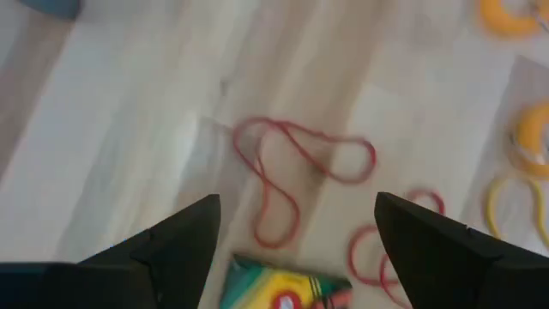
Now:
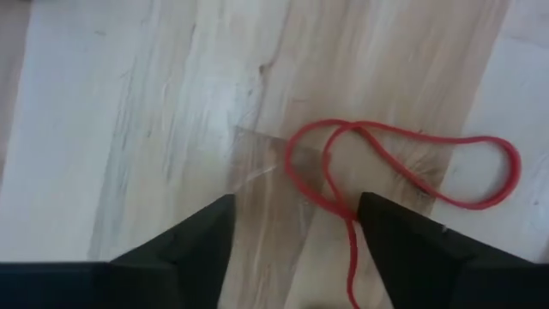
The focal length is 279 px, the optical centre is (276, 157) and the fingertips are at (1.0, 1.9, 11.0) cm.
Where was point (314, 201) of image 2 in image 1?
[248, 171]
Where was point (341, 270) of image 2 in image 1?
[255, 213]
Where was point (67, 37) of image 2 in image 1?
[95, 48]
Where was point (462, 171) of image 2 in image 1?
[343, 159]
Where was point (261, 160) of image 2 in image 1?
[216, 140]
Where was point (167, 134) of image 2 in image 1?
[152, 120]
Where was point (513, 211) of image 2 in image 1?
[372, 185]
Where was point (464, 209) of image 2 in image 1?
[344, 183]
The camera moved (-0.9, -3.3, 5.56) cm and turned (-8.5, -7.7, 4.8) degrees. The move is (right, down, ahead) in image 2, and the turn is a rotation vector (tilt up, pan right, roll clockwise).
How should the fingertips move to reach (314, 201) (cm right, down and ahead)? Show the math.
Match in image 1: (248, 171)
Lens distortion: small
Without the rotation = (248, 171) rotated by (8.5, 7.7, -4.8) degrees = (285, 130)
Shift in y = 130 - 201 = -71 px
Pixels from centre = 130 - 157 = -27 px
Depth = (focal length * move down - pixels from centre * move ahead) / shift = (279 * (-3.3) - (-27) * 5.56) / (-71) = (-920.7 - (-150.12)) / (-71) = -770.58 / (-71) = 10.9 cm
Right of the camera = (x - centre x) * depth / focal length = (314 - 276) * 10.9 / 279 = 1.5 cm
Down from the camera = (y - centre y) * depth / focal length = (201 - 157) * 10.9 / 279 = 1.7 cm
Offset = (right, down, depth) - fingertips = (1.5, 1.7, 10.9) - (1.0, 1.9, 11.0) = (0.5, -0.2, -0.1) cm
Between the fingers? yes
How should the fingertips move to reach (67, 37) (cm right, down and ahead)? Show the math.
Match in image 1: (95, 48)
Lens distortion: small
Without the rotation = (95, 48) rotated by (8.5, 7.7, -4.8) degrees = (125, 22)
Shift in x = 125 - 67 = 58 px
Pixels from centre = 125 - 276 = -151 px
Depth = (focal length * move right - pixels from centre * move ahead) / shift = (279 * (-0.9) - (-151) * 5.56) / 58 = (-251.1 - (-839.56)) / 58 = 588.46 / 58 = 10.1 cm
Right of the camera ≈ -7.7 cm
Down from the camera ≈ -4.5 cm
Offset = (right, down, depth) - fingertips = (-7.7, -4.5, 10.1) - (1.0, 1.9, 11.0) = (-8.7, -6.4, -0.9) cm
Between the fingers? no
